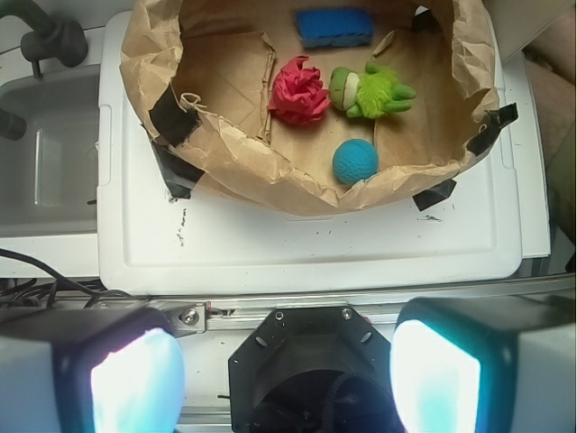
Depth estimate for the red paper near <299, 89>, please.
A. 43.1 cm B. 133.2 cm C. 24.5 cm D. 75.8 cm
C.
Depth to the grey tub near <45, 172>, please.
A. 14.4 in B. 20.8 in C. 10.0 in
A.
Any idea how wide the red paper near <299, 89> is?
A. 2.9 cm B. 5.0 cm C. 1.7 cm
B.
